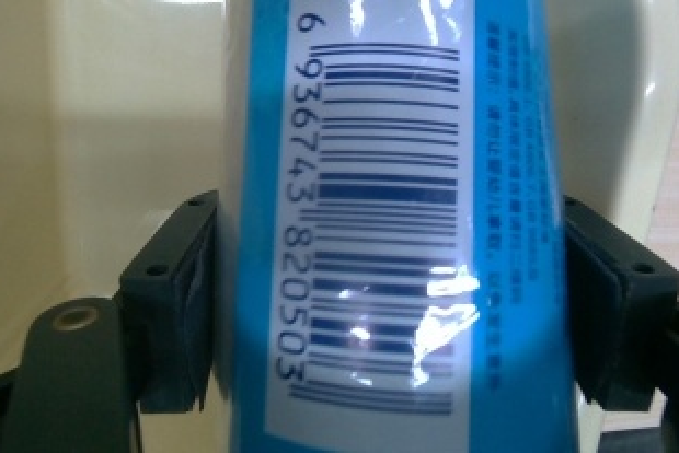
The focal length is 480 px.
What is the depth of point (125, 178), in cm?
22.1
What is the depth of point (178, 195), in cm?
22.7
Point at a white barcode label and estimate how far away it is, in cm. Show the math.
Location: (373, 283)
Edges: (276, 210), (469, 217)
Apparent span = √((469 − 276)² + (217 − 210)²) = 193 px
True span ≈ 2.5 cm
Distance = focal length × true span / apparent span = 480 × 2.5 / 193 = 6.2 cm
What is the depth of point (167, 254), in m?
0.074
